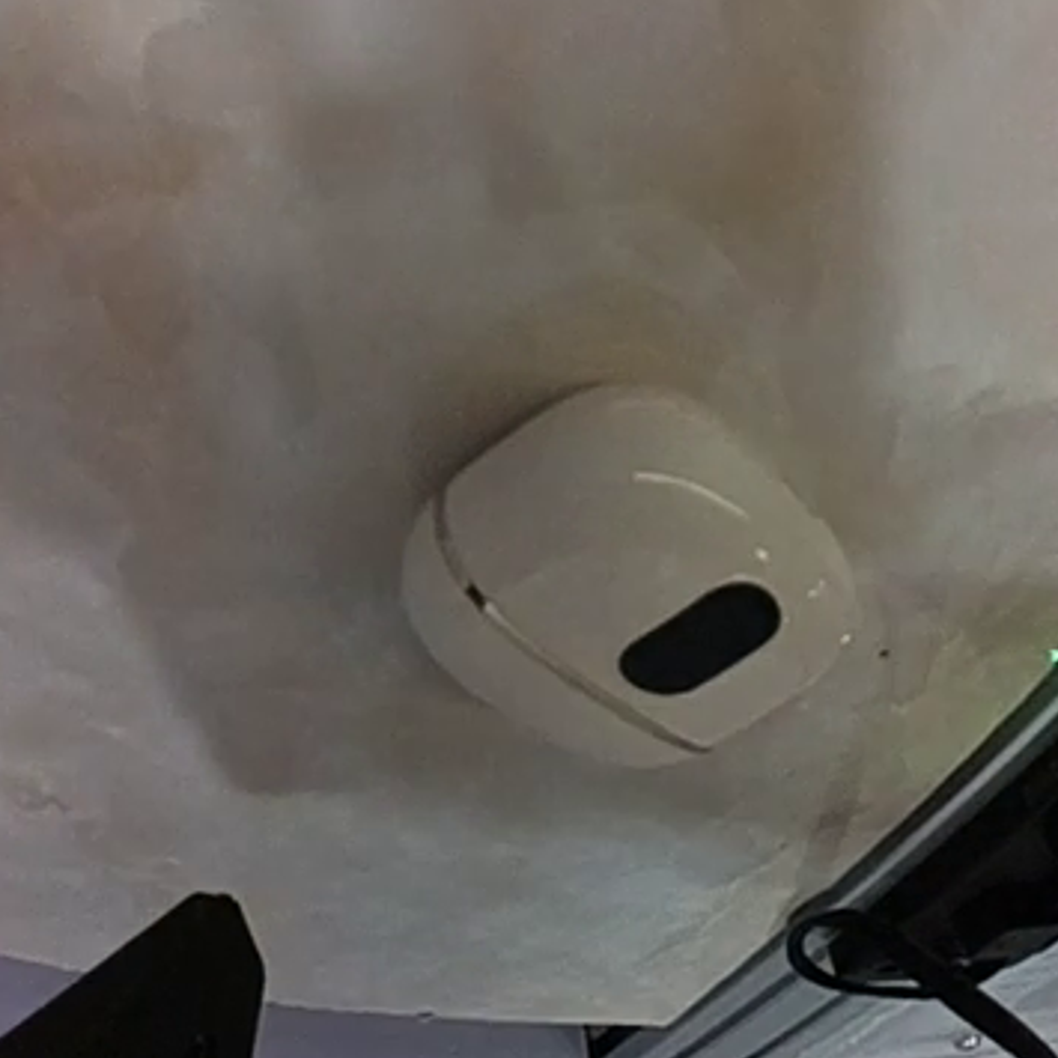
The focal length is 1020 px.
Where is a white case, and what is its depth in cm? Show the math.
Location: (627, 579)
Edges: (442, 668), (796, 497)
Apparent span = √((796 − 442)² + (668 − 497)²) = 393 px
Real span ≈ 4.5 cm
Depth = focal length × real span / apparent span = 1020 × 4.5 / 393 = 11.7 cm
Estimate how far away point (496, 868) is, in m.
0.184
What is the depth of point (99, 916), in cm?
18.1
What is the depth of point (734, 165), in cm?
10.2
